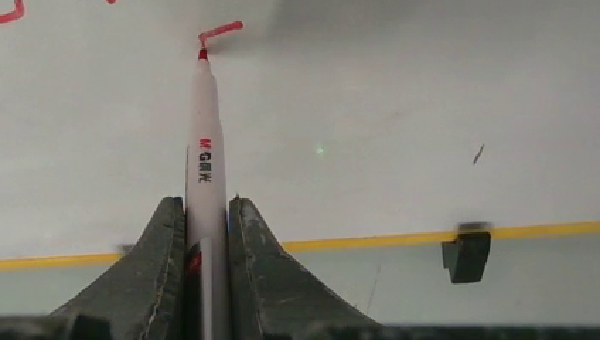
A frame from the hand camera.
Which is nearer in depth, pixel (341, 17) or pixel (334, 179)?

Pixel (341, 17).

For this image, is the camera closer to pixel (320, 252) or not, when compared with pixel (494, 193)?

No.

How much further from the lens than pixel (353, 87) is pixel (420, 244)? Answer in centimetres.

9.5 cm.

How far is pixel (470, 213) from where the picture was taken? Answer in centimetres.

26.3 cm.

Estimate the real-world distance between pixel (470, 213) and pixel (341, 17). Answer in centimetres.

11.6 cm.

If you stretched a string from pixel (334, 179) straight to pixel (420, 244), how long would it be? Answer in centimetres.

8.0 cm.

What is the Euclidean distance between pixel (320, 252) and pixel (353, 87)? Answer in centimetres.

11.5 cm.

